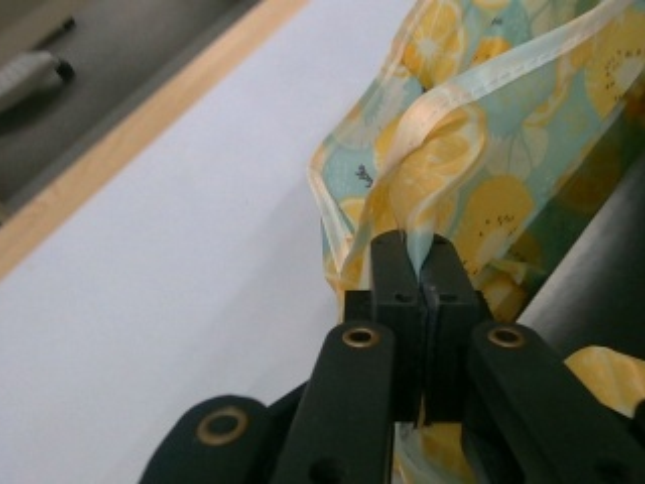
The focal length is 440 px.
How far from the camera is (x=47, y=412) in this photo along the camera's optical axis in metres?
0.269

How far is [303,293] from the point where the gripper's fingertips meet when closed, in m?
0.148

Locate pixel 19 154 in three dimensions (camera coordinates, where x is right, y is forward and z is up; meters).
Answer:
(-0.959, 1.478, 0.279)

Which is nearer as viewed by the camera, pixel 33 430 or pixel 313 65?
pixel 33 430

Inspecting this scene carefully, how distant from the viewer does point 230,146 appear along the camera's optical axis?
33.2 cm

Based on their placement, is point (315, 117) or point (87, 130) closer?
point (315, 117)

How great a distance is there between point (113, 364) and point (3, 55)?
1.239 meters

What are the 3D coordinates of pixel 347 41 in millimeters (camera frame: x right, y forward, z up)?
(21, 352, 162)

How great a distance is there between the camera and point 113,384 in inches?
10.40

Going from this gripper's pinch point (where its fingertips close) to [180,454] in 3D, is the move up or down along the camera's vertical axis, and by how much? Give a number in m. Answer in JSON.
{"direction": "down", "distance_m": 0.019}

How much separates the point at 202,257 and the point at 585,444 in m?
0.264

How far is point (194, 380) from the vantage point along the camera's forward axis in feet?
0.819

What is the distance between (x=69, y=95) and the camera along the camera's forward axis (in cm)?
156.1

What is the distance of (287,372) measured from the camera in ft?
0.773

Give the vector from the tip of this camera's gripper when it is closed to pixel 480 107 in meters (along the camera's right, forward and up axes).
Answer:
(0.025, 0.010, 0.046)

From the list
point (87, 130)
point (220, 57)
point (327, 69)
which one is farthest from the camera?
point (87, 130)

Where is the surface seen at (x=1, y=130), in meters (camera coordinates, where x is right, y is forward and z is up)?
(-1.078, 1.574, 0.378)

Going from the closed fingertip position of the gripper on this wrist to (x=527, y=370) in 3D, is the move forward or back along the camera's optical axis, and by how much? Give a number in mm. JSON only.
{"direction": "back", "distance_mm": 50}

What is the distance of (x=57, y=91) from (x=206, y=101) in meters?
1.531

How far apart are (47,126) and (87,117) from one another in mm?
154

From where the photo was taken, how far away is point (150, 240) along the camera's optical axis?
12.19 inches

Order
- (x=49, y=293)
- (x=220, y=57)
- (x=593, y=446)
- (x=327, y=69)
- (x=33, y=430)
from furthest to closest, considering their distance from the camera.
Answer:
(x=220, y=57) > (x=327, y=69) > (x=49, y=293) > (x=33, y=430) > (x=593, y=446)

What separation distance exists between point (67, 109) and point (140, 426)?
5.154 feet

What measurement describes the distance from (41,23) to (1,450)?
49.98 inches

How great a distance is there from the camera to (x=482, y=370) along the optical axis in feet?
0.217

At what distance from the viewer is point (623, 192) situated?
170 millimetres

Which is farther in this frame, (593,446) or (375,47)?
(375,47)
